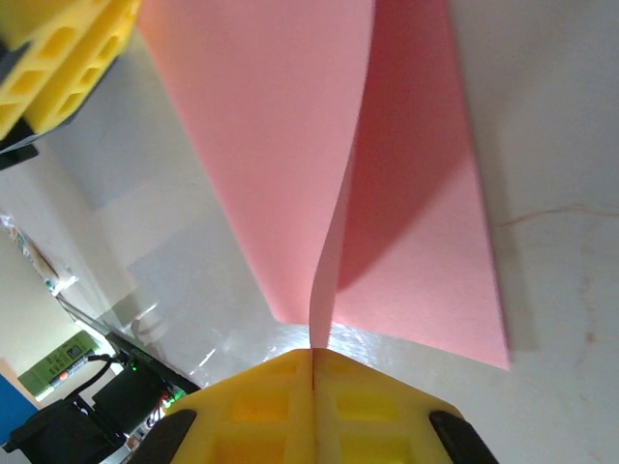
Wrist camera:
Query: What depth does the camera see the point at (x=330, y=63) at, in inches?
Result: 3.5 in
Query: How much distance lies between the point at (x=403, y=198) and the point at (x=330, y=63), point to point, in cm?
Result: 3.8 cm
